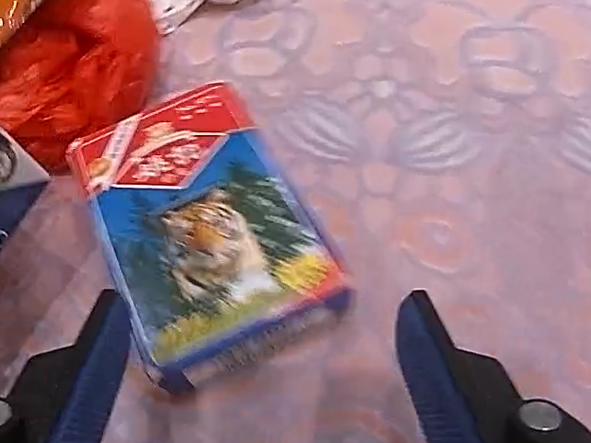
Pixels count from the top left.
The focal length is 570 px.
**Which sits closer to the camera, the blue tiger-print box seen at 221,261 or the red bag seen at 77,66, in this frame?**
The blue tiger-print box

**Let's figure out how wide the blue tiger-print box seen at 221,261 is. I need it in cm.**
5.7 cm

